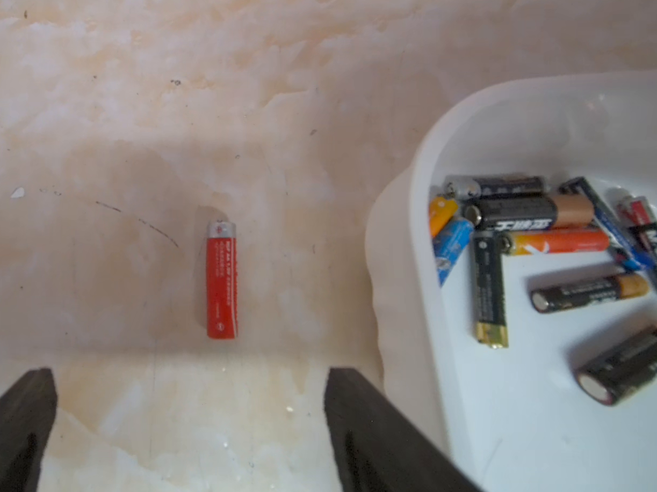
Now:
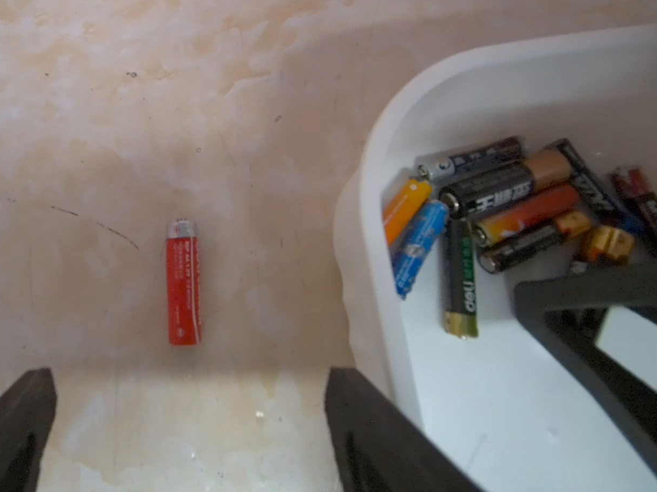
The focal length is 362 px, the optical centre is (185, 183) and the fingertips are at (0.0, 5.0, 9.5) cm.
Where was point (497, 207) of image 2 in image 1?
[517, 230]
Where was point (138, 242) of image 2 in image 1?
[178, 240]
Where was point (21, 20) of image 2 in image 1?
[72, 24]
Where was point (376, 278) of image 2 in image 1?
[423, 286]
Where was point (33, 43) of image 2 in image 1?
[82, 47]
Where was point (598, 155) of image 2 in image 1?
[611, 188]
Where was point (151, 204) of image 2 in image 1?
[191, 205]
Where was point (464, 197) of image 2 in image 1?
[488, 215]
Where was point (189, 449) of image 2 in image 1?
[222, 439]
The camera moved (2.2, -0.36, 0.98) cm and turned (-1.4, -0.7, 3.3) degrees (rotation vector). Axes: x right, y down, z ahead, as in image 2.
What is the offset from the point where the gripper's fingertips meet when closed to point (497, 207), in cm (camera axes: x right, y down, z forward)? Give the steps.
Match in image 1: (517, 230)
Lens distortion: small
With the camera's turn undone = (517, 230) rotated by (1.4, 0.7, -3.3) degrees = (526, 202)
Disparity in x = 526 - 497 = 29 px
Pixels from centre = 526 - 185 = 341 px
Depth = (focal length * move right - pixels from centre * move ahead) / disparity = (362 * 2.2 - 341 * 0.98) / 29 = (796.4 - 334.18) / 29 = 462.22 / 29 = 15.9 cm
Right of the camera = (x - centre x) * depth / focal length = (497 - 185) * 15.9 / 362 = 13.7 cm
Down from the camera = (y - centre y) * depth / focal length = (207 - 183) * 15.9 / 362 = 1.1 cm
From the fingertips = (right, down, depth) - fingertips = (13.7, 1.1, 15.9) - (0.0, 5.0, 9.5) = (13.7, -3.9, 6.4) cm
If I closed now, would that point be between the fingertips? no
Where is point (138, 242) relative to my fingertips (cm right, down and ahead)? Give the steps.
Match in image 1: (178, 240)
Lens distortion: small
With the camera's turn undone = (178, 240) rotated by (1.4, 0.7, -3.3) degrees = (185, 231)
Disparity in x = 185 - 138 = 47 px
Pixels from centre = 185 - 185 = 0 px
Depth = (focal length * move right - pixels from centre * move ahead) / disparity = (362 * 2.2 - 0 * 0.98) / 47 = (796.4 - 0) / 47 = 796.4 / 47 = 16.9 cm
Right of the camera: about -2.2 cm
Down from the camera: about 2.6 cm
From the fingertips = (right, down, depth) - fingertips = (-2.2, 2.6, 16.9) - (0.0, 5.0, 9.5) = (-2.2, -2.4, 7.4) cm
If I closed now, would that point be between the fingertips? no
